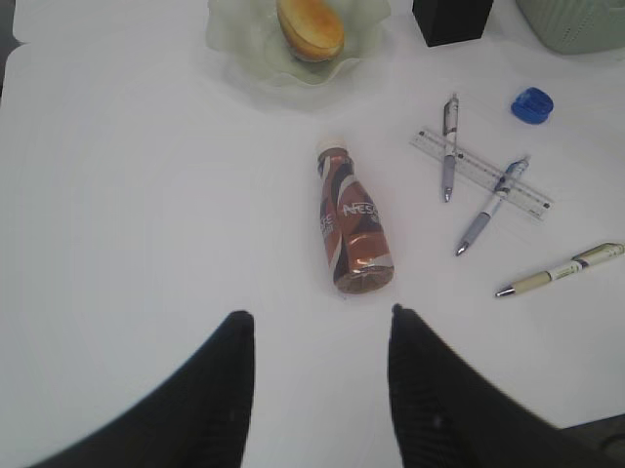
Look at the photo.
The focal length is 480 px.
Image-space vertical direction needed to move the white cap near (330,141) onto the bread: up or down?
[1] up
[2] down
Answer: 1
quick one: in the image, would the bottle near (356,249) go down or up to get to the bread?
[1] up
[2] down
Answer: 1
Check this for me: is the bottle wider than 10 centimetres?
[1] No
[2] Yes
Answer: 1
